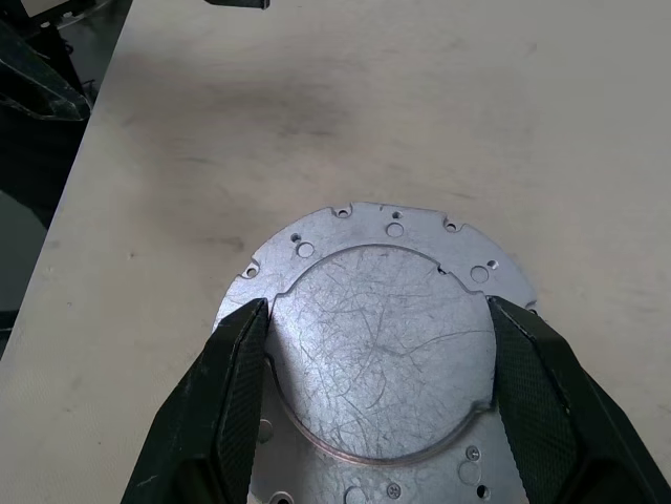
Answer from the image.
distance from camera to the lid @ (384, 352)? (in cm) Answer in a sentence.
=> The lid @ (384, 352) sits 9.7 centimeters from the camera.
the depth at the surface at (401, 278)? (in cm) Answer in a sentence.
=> The range from the camera to the surface at (401, 278) is 10.5 centimeters.
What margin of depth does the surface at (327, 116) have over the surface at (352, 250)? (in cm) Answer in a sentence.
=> The difference in camera distance, the surface at (327, 116) minus the surface at (352, 250), is 11.7 centimeters.
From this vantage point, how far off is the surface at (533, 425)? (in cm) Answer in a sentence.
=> The surface at (533, 425) sits 7.6 centimeters from the camera.
